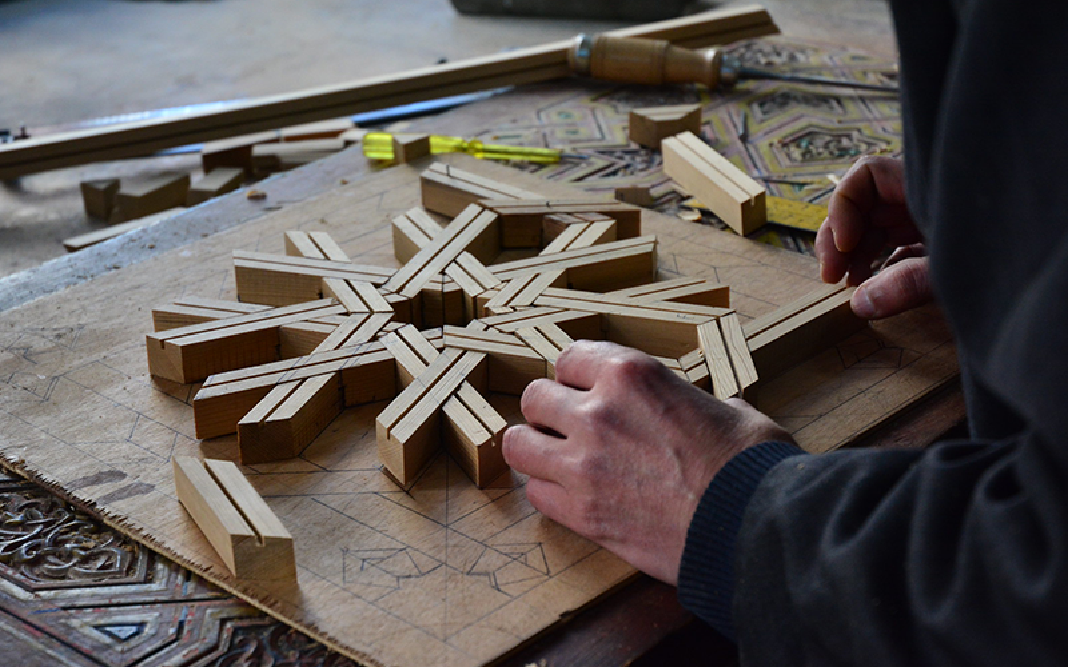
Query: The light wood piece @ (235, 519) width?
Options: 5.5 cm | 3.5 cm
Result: 3.5 cm
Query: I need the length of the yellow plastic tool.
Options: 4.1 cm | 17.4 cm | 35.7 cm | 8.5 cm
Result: 17.4 cm
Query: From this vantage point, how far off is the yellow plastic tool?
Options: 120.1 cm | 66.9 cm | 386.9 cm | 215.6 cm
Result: 120.1 cm
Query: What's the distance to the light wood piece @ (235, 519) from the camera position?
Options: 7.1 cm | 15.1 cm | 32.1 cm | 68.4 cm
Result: 68.4 cm
